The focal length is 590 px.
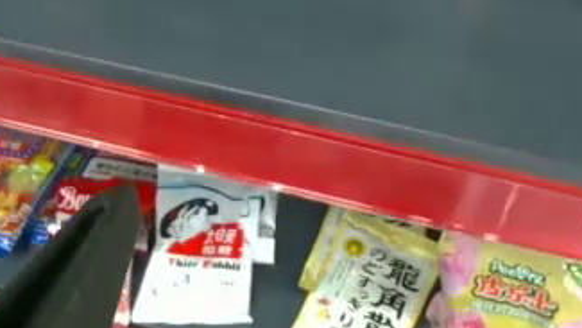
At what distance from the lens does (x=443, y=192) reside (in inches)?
11.61

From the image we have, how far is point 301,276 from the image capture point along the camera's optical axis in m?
0.704

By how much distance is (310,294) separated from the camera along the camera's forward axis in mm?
667

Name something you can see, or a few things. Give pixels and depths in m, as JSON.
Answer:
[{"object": "snack bags", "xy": [366, 303], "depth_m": 0.661}]

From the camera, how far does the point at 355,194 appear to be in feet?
1.014

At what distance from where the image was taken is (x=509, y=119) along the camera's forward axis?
11.75 inches

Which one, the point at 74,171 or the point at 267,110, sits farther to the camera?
the point at 74,171

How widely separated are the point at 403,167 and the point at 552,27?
13.9 centimetres

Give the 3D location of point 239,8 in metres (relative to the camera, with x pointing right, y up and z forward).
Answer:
(-0.029, 0.090, 0.355)

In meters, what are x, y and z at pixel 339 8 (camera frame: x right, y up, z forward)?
(0.029, 0.091, 0.357)

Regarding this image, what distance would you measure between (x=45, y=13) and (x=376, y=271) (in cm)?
46.6

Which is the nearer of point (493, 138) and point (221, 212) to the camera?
point (493, 138)

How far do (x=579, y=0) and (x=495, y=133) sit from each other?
13.7 cm

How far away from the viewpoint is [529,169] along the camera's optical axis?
283 millimetres

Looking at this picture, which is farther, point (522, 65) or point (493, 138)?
point (522, 65)

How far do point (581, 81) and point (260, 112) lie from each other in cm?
17.4

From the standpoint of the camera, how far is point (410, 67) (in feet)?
1.062

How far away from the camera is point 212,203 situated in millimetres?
712
